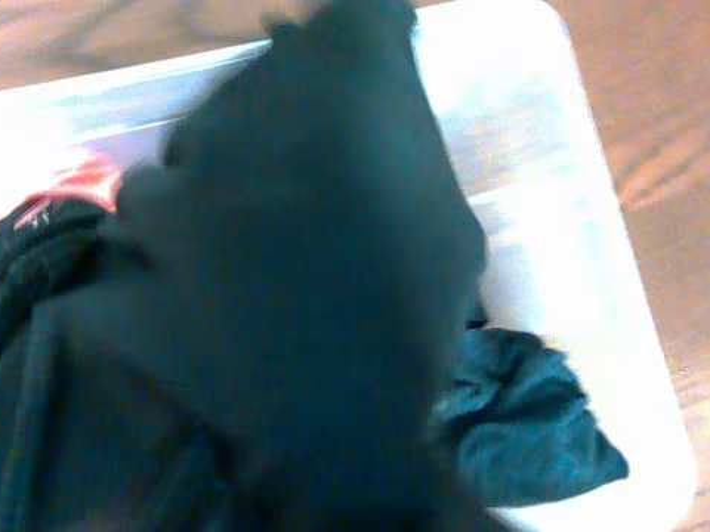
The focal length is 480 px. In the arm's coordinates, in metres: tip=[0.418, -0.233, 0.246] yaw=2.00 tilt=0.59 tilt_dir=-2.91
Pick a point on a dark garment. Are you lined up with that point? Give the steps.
Dark garment: at (533, 455)
Spot straight below the gripper: (240, 355)
Offset right in the picture ≈ 0.153 m
Offset up in the picture ≈ -0.047 m
Picture right, in the arm's axes = (cos(yaw), sin(yaw)) = (cos(2.00), sin(2.00)) = (-0.416, 0.909)
Picture up, in the arm's axes = (-sin(yaw), cos(yaw)) = (-0.909, -0.416)
Move = offset right × picture right + offset up × picture up = 0.153 × (-0.416, 0.909) + (-0.047) × (-0.909, -0.416) = (-0.021, 0.159) m
New position = tip + move = (0.418, -0.233) + (-0.021, 0.159) = (0.397, -0.074) m
Length of the move = √((-0.021)² + 0.159²) = 0.160 m
Lined up (within 0.02 m)? 0.160 ≥ 0.02, so no
